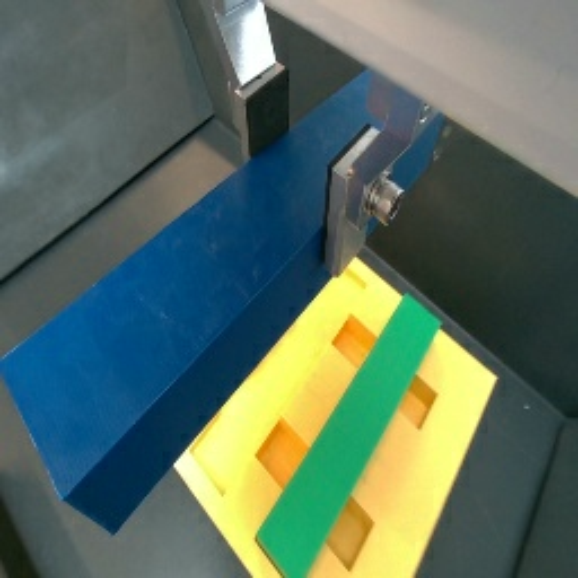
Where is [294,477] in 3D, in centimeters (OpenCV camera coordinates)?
(0.9, 10.2, 25.2)

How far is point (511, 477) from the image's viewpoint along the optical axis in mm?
332

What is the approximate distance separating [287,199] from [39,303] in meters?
0.376

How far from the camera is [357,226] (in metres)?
0.139

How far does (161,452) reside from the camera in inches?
4.49

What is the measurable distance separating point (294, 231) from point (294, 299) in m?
0.022

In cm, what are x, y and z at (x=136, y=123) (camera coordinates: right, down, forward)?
(-20.0, -17.1, 48.1)

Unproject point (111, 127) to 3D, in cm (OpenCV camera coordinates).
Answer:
(-22.6, -16.0, 46.4)

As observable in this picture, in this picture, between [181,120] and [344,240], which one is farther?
[181,120]

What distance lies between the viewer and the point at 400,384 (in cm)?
28.3

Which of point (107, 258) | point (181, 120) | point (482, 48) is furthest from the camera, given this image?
point (181, 120)

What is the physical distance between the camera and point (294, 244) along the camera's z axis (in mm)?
133

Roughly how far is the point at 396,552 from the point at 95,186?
45.2 centimetres

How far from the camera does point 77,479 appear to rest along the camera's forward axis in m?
0.091

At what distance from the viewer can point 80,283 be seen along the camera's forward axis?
0.409 metres

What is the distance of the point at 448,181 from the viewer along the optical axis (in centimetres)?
35.2

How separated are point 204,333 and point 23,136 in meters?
0.436

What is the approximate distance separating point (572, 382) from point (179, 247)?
0.394 meters

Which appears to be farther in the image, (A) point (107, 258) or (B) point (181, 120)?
(B) point (181, 120)

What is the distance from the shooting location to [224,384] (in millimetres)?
128

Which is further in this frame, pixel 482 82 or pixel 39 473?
pixel 39 473

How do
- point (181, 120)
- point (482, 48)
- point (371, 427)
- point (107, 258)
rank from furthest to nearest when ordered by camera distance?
1. point (181, 120)
2. point (107, 258)
3. point (371, 427)
4. point (482, 48)

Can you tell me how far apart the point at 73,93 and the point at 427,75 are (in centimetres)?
49.7
